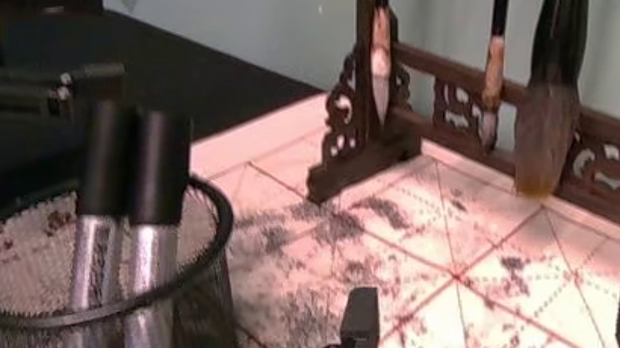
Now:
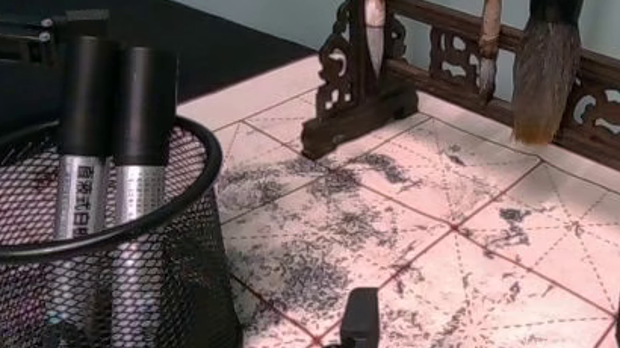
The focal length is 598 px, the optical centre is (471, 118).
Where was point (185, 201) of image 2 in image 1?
[197, 267]
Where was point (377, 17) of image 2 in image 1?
[383, 68]
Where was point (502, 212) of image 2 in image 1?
[503, 260]
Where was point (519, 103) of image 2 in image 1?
[520, 159]
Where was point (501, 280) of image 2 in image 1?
[501, 332]
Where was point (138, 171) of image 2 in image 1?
[152, 233]
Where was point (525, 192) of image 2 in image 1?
[526, 239]
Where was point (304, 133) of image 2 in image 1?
[310, 179]
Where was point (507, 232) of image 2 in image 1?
[507, 281]
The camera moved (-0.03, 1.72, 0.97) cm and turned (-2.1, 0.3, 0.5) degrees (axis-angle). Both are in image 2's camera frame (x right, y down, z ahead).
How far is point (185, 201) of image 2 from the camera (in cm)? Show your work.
Match in image 1: (197, 267)
Lens distortion: small
Without the rotation = (197, 267) rotated by (2.1, -0.3, -0.5) degrees = (197, 247)
Disparity in y = 247 − 201 = 46 px
Pixels from centre = 247 − 118 = 129 px
Depth = (focal length × move down − pixels from centre × move ahead) / disparity = (598 × 1.72 − 129 × 0.97) / 46 = (1028.56 − 125.13) / 46 = 903.43 / 46 = 19.6 cm
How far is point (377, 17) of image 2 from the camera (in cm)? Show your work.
Match in image 1: (383, 68)
Lens distortion: small
Without the rotation = (383, 68) rotated by (2.1, -0.3, -0.5) degrees = (379, 47)
Disparity in y = 47 − 17 = 30 px
Pixels from centre = 47 − 118 = -71 px
Depth = (focal length × move down − pixels from centre × move ahead) / disparity = (598 × 1.72 − (-71) × 0.97) / 30 = (1028.56 − (-68.87)) / 30 = 1097.43 / 30 = 36.6 cm
